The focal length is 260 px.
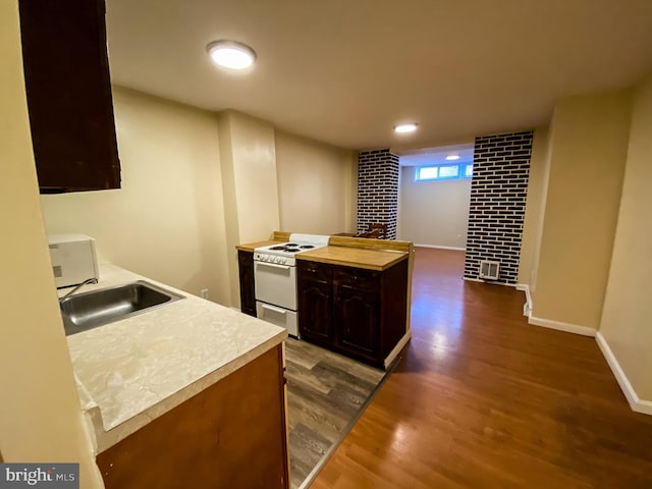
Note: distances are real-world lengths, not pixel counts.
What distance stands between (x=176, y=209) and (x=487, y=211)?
432 cm

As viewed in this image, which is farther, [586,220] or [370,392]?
[586,220]

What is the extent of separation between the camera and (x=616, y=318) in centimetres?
220

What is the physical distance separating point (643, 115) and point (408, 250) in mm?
2060

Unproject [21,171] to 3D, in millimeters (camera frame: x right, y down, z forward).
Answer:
(-409, -98, 354)

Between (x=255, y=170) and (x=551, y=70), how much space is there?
2.78 meters

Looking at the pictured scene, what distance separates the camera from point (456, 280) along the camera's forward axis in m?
4.52

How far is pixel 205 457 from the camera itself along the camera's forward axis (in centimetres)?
82

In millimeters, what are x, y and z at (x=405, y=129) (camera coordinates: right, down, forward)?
(1071, -1536, 3521)

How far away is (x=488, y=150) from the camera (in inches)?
158

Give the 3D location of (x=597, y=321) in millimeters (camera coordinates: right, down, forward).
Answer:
(2697, 764, 2611)

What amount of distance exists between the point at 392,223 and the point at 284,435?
4.74 m

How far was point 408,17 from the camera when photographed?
140 centimetres

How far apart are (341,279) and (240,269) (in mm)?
1330

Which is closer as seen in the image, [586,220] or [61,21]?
[61,21]

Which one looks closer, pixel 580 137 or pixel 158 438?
pixel 158 438

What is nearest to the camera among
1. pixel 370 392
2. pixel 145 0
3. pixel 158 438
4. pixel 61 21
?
pixel 61 21

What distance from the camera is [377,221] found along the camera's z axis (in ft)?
17.0

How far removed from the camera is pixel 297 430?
1.63 m

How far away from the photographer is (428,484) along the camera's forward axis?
131 centimetres

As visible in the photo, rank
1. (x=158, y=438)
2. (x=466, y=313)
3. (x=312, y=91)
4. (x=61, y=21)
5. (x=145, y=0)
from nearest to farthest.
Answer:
(x=61, y=21)
(x=158, y=438)
(x=145, y=0)
(x=312, y=91)
(x=466, y=313)

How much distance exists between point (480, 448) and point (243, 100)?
10.5 feet

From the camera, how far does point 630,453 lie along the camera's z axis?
1.46 meters
